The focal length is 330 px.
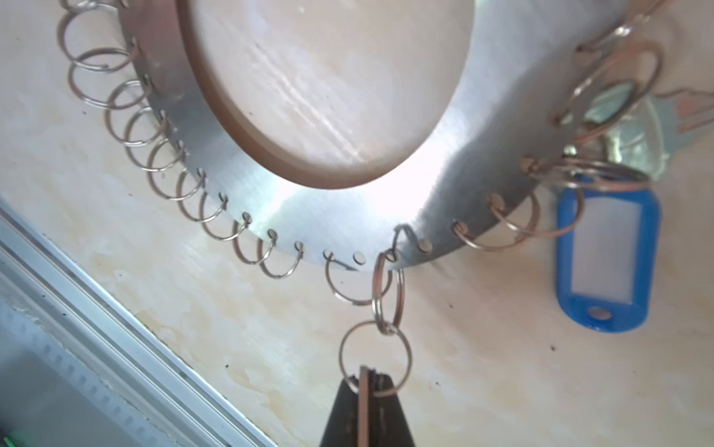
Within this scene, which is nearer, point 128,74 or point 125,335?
point 128,74

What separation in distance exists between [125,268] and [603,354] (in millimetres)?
210

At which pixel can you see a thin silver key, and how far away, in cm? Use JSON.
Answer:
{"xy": [365, 415], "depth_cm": 7.8}

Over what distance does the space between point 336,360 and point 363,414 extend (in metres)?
0.076

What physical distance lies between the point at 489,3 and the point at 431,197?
4.7 centimetres

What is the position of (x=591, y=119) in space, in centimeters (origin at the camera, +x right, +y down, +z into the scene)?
(5.7, -2.4, 7.8)

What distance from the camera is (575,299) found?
101 mm

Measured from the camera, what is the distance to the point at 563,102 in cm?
7.5

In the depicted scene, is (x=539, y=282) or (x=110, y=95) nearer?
(x=539, y=282)

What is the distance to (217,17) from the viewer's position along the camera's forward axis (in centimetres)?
9.9

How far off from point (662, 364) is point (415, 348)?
0.254 ft

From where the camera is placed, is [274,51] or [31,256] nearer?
[274,51]

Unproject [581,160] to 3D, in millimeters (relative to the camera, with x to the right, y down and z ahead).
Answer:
(55, -15, 80)

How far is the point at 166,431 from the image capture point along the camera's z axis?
0.810 feet

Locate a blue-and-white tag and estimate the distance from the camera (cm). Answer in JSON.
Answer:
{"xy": [608, 255], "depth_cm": 9.3}

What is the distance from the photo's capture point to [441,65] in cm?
8.5

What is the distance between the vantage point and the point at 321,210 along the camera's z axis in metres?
0.113

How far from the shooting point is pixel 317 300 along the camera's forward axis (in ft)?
0.458

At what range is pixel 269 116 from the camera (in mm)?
109
